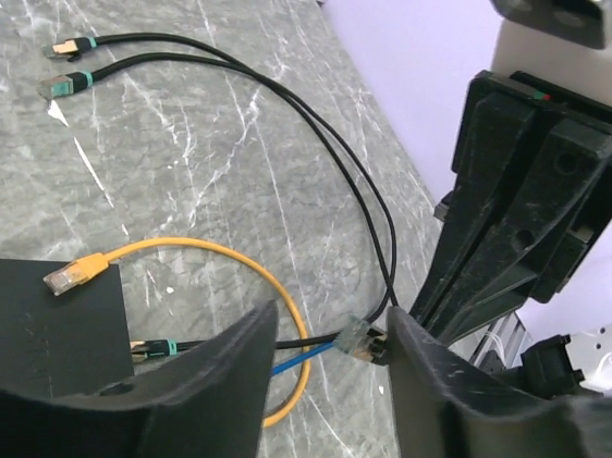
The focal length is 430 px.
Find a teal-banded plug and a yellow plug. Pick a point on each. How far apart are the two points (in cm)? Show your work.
Teal-banded plug: at (69, 84), depth: about 33.2 cm
Yellow plug: at (88, 267), depth: about 25.0 cm
Difference in the image plane: about 15.8 cm
Depth difference = 33.2 - 25.0 = 8.2 cm
Total distance = sqrt(difference in the image plane^2 + depth difference^2) = sqrt(15.8^2 + 8.2^2) = 17.8 cm
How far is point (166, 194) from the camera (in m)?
0.365
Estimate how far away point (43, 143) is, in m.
0.305
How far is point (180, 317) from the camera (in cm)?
32.4
